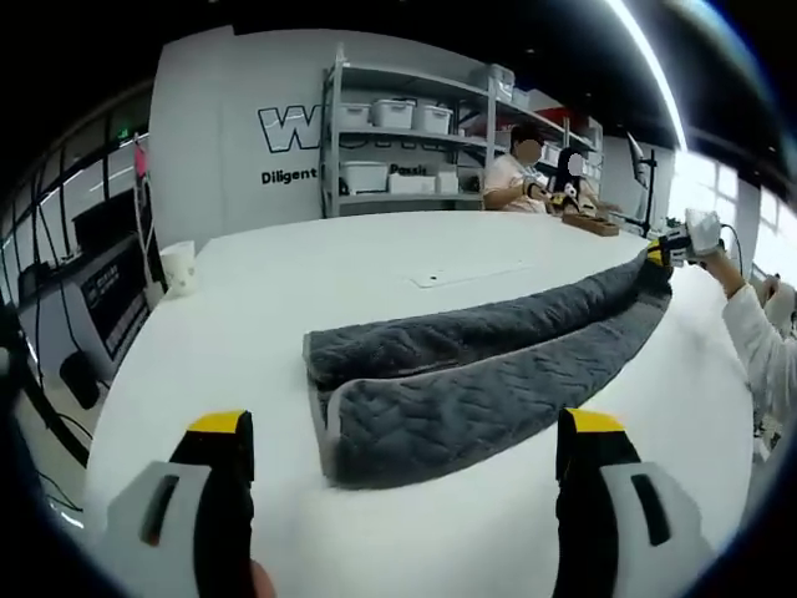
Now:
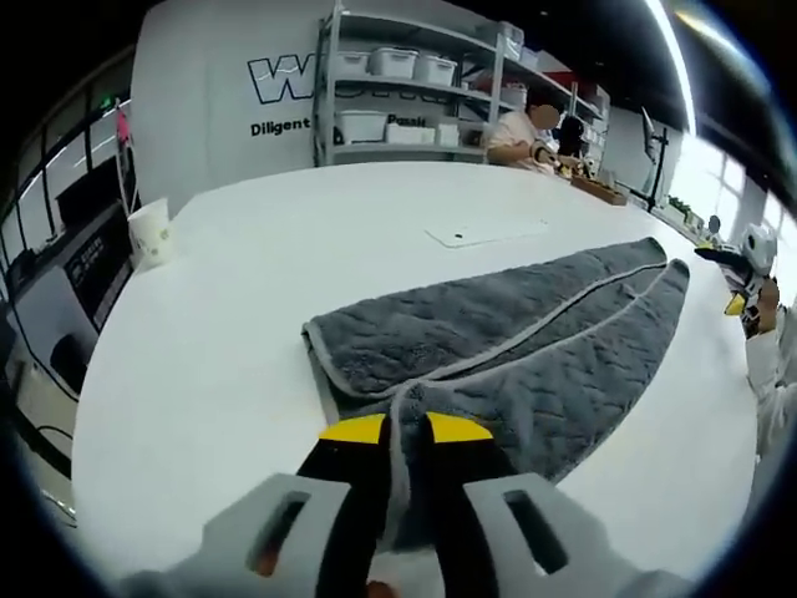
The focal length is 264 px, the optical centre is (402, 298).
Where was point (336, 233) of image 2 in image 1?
[332, 278]
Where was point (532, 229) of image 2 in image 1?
[504, 268]
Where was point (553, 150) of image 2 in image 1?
[543, 184]
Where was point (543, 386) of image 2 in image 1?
[475, 385]
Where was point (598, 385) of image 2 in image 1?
[531, 387]
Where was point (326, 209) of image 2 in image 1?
[326, 259]
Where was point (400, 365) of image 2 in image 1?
[361, 368]
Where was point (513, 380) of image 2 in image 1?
[446, 379]
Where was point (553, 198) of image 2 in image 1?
[540, 237]
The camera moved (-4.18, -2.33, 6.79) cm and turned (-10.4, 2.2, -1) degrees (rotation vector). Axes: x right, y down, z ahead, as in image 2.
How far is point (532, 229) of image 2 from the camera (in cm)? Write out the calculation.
Match in image 1: (504, 268)
Lens distortion: too large to triangulate
Depth by eye ≈ 39.8 cm
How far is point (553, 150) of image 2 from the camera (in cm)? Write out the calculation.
Match in image 1: (543, 184)
Lens distortion: too large to triangulate
Depth by eye ≈ 102.2 cm
